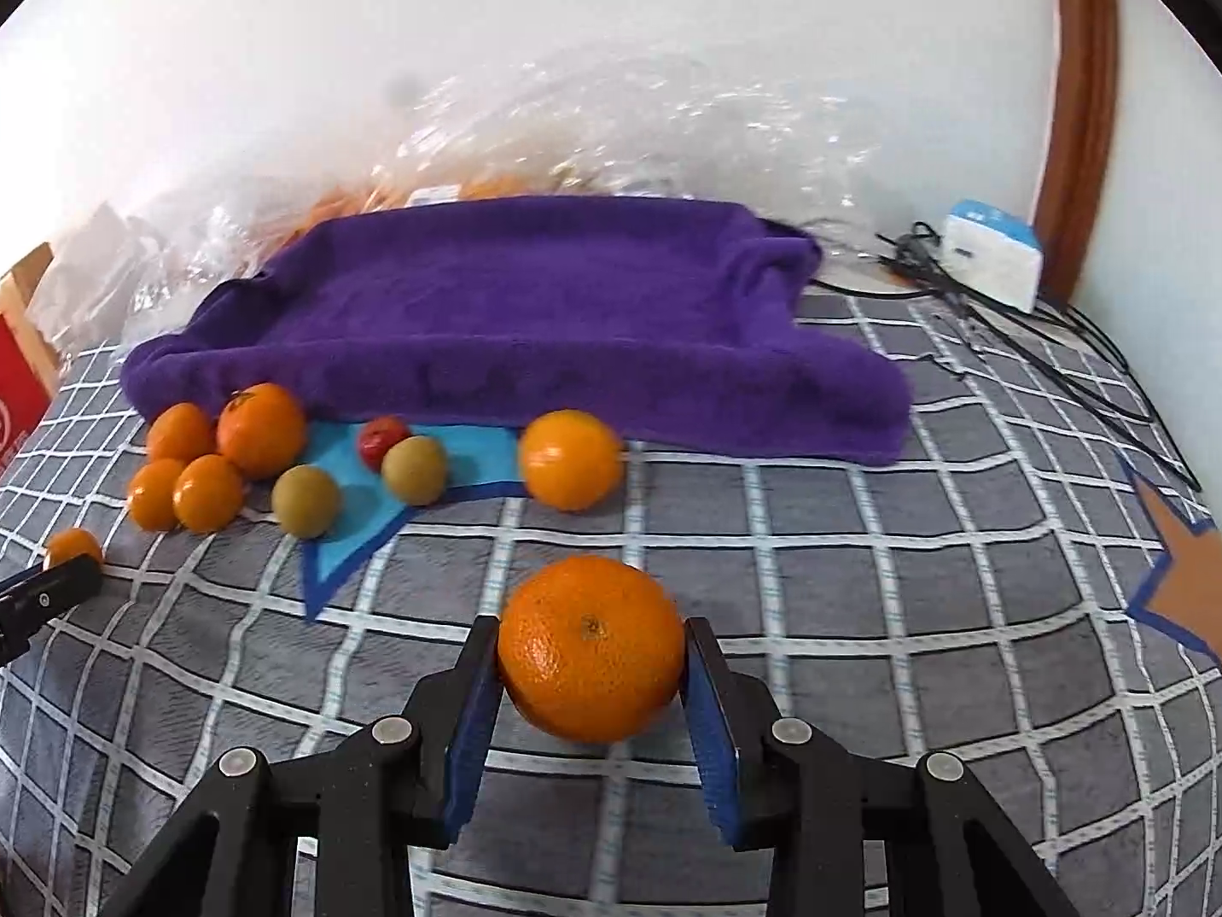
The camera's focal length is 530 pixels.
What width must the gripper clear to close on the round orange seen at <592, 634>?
Probably around 3.8 centimeters.
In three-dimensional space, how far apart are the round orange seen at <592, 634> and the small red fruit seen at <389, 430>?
Around 13.0 centimeters, point to point.
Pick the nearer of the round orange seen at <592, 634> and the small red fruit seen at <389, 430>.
That would be the round orange.
